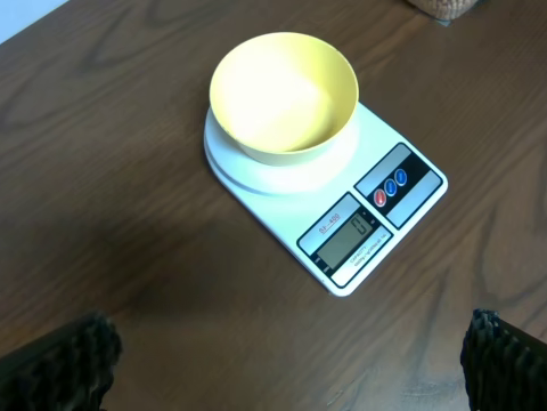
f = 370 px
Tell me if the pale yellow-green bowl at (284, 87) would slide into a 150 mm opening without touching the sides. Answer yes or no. yes
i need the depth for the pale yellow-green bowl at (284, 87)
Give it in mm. 336 mm
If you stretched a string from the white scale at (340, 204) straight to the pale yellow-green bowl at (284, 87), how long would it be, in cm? 11.8 cm
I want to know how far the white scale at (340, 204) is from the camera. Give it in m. 0.325 m
